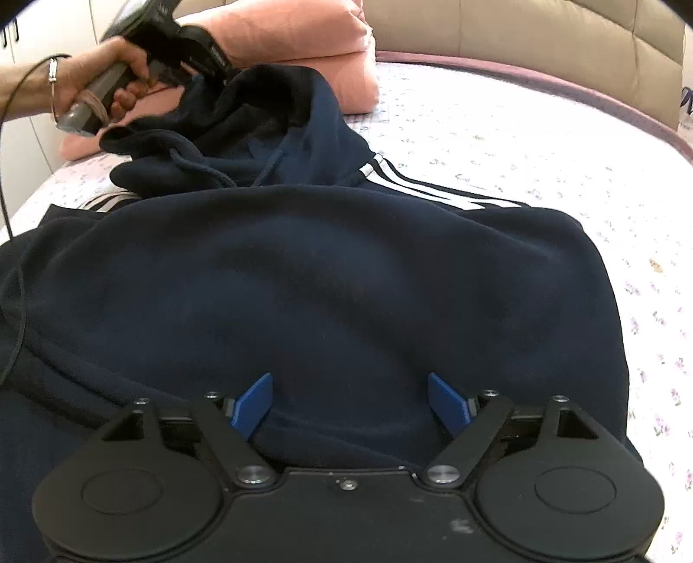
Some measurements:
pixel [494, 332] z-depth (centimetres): 15
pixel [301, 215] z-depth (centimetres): 17
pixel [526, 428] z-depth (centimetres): 8
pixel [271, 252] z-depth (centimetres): 16
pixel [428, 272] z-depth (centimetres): 15
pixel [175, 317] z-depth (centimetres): 15
